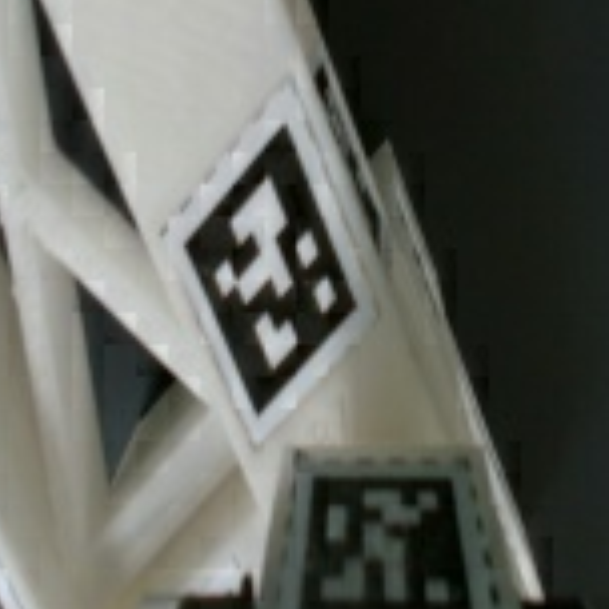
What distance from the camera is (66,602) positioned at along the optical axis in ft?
0.401

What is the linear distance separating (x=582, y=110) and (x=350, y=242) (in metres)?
0.119

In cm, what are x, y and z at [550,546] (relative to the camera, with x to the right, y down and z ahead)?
(8.5, 4.7, 21.5)

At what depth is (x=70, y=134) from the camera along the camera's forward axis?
0.666 feet

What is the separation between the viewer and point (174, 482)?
0.121 meters

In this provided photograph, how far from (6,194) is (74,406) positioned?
0.025 meters

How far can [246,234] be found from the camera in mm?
102

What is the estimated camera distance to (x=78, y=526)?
4.87 inches

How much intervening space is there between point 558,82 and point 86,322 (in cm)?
15.8

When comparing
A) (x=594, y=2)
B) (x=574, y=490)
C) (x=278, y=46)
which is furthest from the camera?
(x=574, y=490)

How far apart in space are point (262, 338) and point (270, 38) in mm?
27

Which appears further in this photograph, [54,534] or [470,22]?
[470,22]

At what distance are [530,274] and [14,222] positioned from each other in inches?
5.85

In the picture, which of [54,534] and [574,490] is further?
[574,490]

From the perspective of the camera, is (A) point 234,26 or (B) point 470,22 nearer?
(A) point 234,26

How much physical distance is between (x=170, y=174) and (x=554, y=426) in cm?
15.3

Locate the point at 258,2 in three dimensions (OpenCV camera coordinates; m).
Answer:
(-0.007, -0.026, 0.096)

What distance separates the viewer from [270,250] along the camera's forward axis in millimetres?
102

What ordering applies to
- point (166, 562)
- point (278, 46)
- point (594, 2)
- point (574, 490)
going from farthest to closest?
point (574, 490), point (594, 2), point (166, 562), point (278, 46)

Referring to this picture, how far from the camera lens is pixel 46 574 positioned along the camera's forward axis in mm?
120

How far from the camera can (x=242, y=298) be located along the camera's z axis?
0.104m

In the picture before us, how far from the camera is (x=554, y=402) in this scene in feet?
0.675

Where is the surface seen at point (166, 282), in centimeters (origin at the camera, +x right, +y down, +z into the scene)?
(-2.3, -0.2, 10.5)
